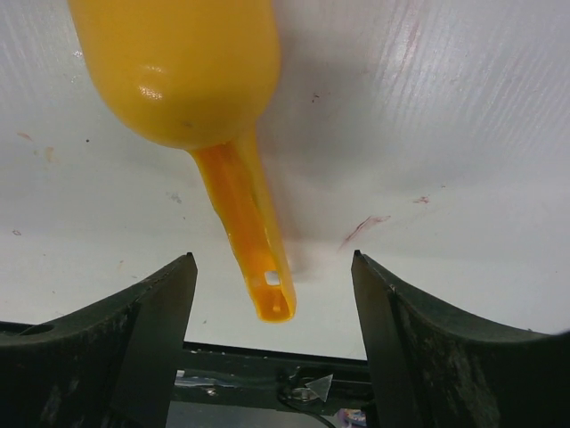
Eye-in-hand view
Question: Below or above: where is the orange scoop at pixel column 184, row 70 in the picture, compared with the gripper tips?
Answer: In the picture, the orange scoop at pixel column 184, row 70 is above the gripper tips.

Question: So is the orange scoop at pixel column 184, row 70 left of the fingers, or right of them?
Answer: To reach the orange scoop at pixel column 184, row 70, the hand has to go left.

